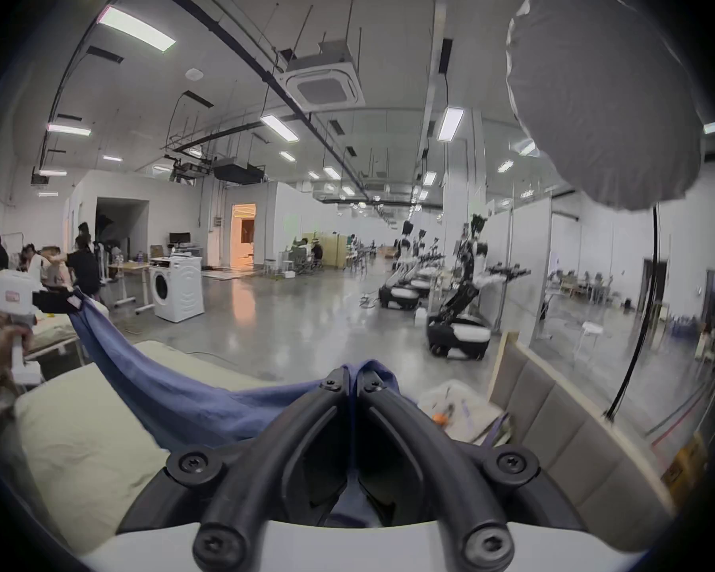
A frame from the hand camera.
[INFO] closer to camera (the point at 284,189 vs the point at 465,193): The point at 465,193.
[INFO] estimated depth of the point at 252,108: 4.5 meters.
[INFO] Euclidean the point at 284,189–the point at 542,333: 7.7 meters.
[INFO] depth reading for the point at 542,333: 2.9 meters.
